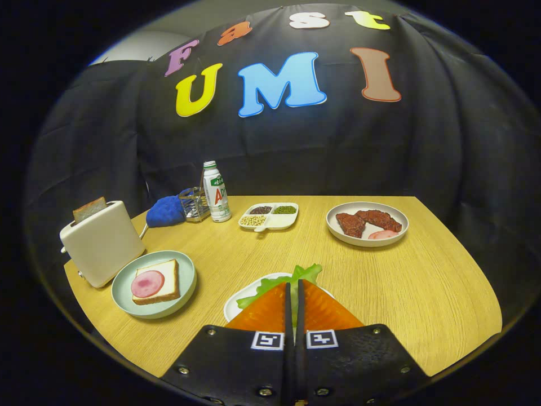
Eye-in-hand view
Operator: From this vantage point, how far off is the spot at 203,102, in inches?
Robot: Somewhere near 27.0 inches.
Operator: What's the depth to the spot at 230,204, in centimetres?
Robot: 73.0 centimetres.
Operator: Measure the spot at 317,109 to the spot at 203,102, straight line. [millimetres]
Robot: Roughly 518 millimetres.
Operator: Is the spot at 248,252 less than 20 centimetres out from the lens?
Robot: no
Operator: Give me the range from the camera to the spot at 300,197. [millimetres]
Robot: Maybe 680 millimetres.
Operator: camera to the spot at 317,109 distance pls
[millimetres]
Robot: Somewhere near 545 millimetres.
